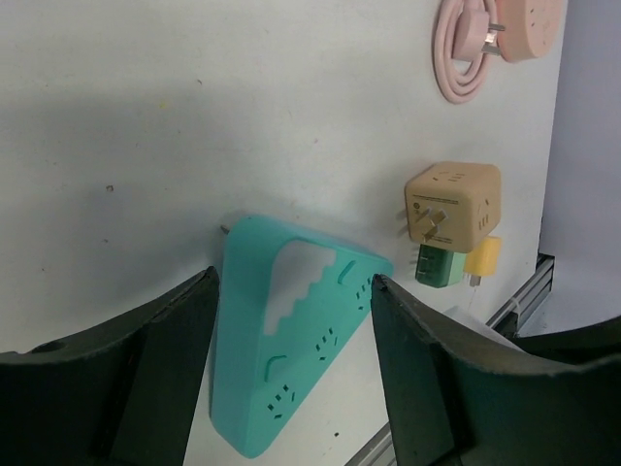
Input: I'd like to know which is nearer the camera: the point at 381,411 or the point at 514,281. Tell me briefly.
Output: I'd say the point at 381,411.
Input: Determine whether the point at 287,197 is positioned farther from the camera than the point at 197,266.
Output: yes
Input: How far do you reckon the point at 406,91 is from the point at 381,411? Tell me briefly.
Output: About 28.8 cm apart.
Input: For this photo, is the point at 591,218 or the point at 223,158 closer to the camera? Tell me briefly.
Output: The point at 223,158 is closer to the camera.
